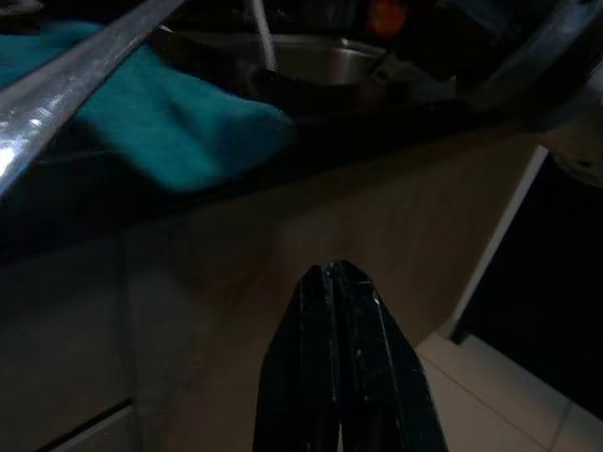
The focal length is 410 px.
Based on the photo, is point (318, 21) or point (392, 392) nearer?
point (392, 392)

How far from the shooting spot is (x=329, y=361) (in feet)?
0.242

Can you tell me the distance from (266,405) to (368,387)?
0.68 inches

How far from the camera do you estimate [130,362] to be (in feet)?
1.163

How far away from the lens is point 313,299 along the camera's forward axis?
0.284ft

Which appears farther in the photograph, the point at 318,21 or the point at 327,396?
the point at 318,21

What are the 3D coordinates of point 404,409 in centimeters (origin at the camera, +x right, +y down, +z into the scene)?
(1.6, 2.9, 6.5)

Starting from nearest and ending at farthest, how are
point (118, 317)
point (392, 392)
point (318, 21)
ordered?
point (392, 392)
point (118, 317)
point (318, 21)

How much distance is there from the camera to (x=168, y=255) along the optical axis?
322 millimetres

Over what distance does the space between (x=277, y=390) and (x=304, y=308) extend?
0.71 inches

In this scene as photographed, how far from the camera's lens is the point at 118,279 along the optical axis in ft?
0.968

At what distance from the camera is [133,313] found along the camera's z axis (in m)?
0.326

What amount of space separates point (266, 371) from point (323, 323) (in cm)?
1.4

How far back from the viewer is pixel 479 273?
1.138m

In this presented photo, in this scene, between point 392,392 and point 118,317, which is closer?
point 392,392

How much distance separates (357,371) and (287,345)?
0.014 metres

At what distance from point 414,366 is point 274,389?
25mm

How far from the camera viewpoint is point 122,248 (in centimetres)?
28.1

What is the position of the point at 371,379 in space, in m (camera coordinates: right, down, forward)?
(0.012, 0.026, 0.069)

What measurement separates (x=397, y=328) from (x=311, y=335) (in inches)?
0.68

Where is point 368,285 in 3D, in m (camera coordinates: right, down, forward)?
(0.015, 0.013, 0.091)

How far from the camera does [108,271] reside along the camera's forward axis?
284mm

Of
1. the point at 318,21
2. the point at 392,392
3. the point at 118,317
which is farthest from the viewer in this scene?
the point at 318,21
